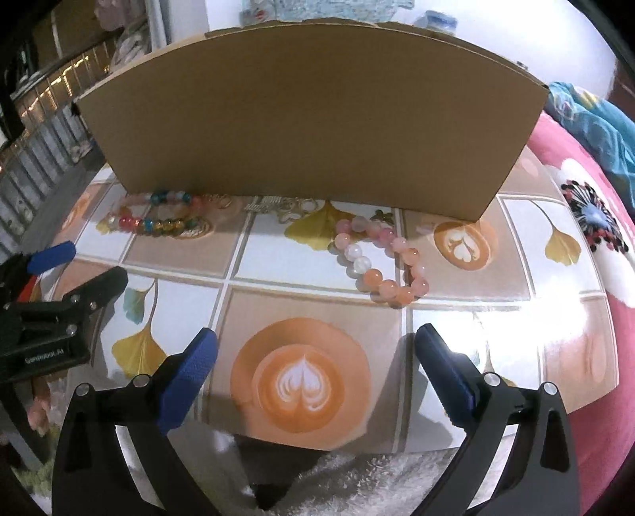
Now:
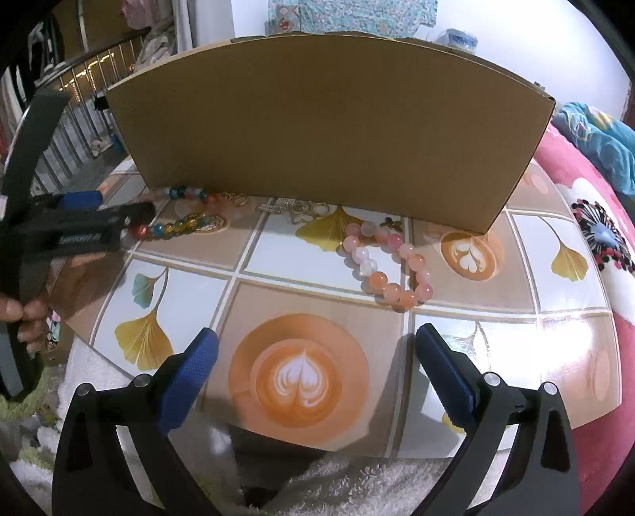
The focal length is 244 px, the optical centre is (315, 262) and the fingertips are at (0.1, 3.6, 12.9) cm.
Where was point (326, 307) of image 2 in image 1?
[321, 309]
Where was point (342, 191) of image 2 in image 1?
[330, 185]
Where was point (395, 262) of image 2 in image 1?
[389, 257]
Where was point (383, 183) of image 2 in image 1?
[374, 175]
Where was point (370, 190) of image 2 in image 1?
[359, 183]
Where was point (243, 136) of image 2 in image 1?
[223, 135]
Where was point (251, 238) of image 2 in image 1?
[239, 242]
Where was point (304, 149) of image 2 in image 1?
[289, 144]
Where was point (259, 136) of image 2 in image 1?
[239, 134]
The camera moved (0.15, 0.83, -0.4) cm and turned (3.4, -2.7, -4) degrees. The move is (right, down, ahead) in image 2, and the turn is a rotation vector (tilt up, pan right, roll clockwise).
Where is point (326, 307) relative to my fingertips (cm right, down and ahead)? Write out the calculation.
Match in image 1: (321, 309)
Lens distortion: small
Corrected for the turn = (321, 309) rotated by (-3.4, 2.7, 4) degrees = (329, 325)
Parallax in y = 325 - 307 = 18 px
Pixels from centre = 325 - 262 = 63 px
Depth = (focal length * move down - pixels from centre * move ahead) / parallax = (244 * 0.83 - 63 * (-0.4)) / 18 = (202.52 - (-25.2)) / 18 = 227.72 / 18 = 12.7 cm
Right of the camera = (x - centre x) * depth / focal length = (326 - 315) * 12.7 / 244 = 0.6 cm
Down from the camera = (y - centre y) * depth / focal length = (307 - 262) * 12.7 / 244 = 2.3 cm
Offset = (right, down, depth) - fingertips = (0.6, 2.3, 12.7) - (0.1, 3.6, 12.9) = (0.5, -1.3, -0.2) cm
Between the fingers? maybe
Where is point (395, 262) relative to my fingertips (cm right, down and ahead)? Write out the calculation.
Match in image 1: (389, 257)
Lens distortion: small
Corrected for the turn = (389, 257) rotated by (-3.4, 2.7, 4) degrees = (402, 277)
Parallax in y = 277 - 262 = 15 px
Pixels from centre = 277 - 262 = 15 px
Depth = (focal length * move down - pixels from centre * move ahead) / parallax = (244 * 0.83 - 15 * (-0.4)) / 15 = (202.52 - (-6)) / 15 = 208.52 / 15 = 13.9 cm
Right of the camera ≈ 4.8 cm
Down from the camera ≈ 0.0 cm
Offset = (right, down, depth) - fingertips = (4.8, 0.0, 13.9) - (0.1, 3.6, 12.9) = (4.7, -3.6, 1.0) cm
Between the fingers? no
